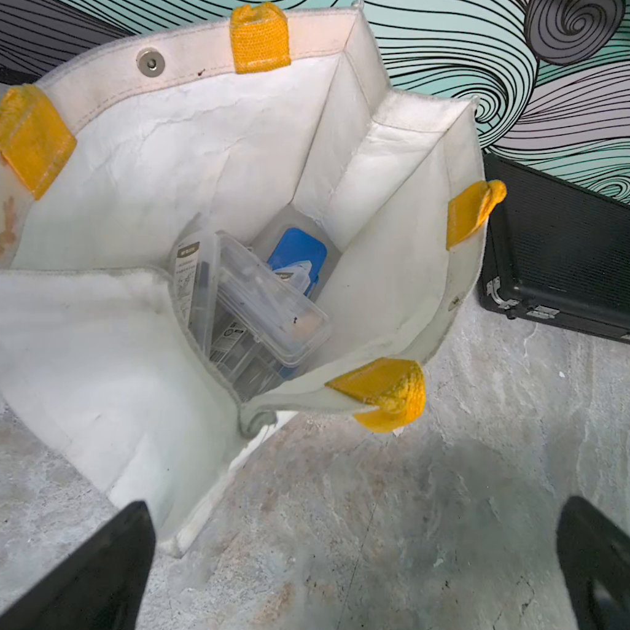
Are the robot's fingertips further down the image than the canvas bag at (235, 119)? Yep.
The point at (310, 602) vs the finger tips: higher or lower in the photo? Lower.
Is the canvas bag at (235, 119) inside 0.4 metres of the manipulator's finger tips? Yep.
